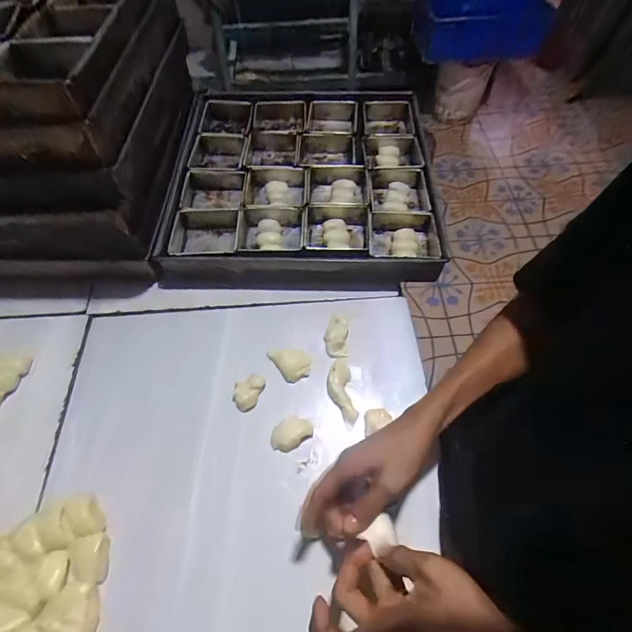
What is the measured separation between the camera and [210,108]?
813mm

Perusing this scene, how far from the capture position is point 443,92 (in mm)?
2225

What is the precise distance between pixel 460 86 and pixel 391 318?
2.200 m

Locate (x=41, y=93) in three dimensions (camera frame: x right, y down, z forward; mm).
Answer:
(-269, -218, 369)

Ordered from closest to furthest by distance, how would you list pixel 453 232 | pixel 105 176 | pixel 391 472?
pixel 391 472 → pixel 105 176 → pixel 453 232

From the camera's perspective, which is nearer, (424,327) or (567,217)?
(424,327)

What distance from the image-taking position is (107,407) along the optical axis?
1.851 feet

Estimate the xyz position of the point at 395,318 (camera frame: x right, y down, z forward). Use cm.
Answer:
(13.0, 0.4, 61.9)

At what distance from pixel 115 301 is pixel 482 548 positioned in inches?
23.51

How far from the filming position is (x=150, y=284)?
61.2 centimetres

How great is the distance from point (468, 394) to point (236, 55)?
2755 mm

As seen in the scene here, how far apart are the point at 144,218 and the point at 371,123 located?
56.0cm

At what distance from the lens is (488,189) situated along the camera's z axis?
2.109 m

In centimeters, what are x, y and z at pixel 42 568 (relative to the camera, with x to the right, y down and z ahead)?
(-29.7, 27.4, 40.9)

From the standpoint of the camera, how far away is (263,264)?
0.579 meters

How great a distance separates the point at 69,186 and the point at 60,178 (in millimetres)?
12

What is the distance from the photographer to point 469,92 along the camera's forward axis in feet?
7.459

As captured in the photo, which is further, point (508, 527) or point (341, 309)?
point (341, 309)

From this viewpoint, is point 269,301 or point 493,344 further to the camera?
point 269,301

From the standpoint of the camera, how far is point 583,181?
2209 mm

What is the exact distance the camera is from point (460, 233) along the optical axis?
1876 millimetres

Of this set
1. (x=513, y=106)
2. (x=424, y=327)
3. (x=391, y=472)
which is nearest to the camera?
(x=391, y=472)

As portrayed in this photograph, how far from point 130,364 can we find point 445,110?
7.849 ft
